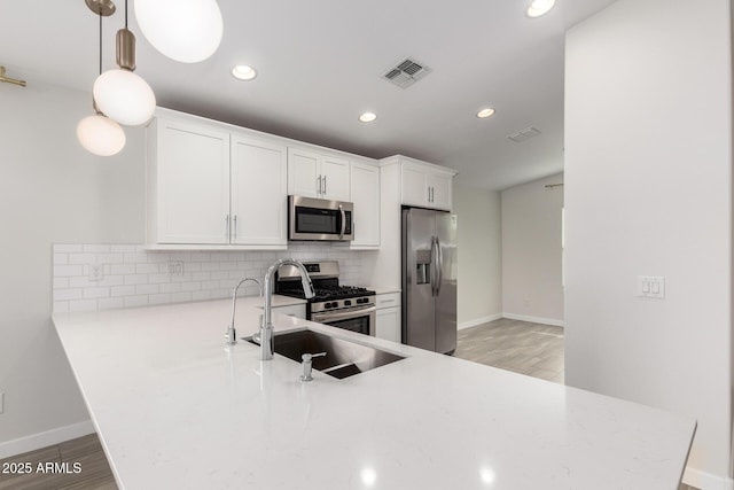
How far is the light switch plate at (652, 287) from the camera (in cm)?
207.2
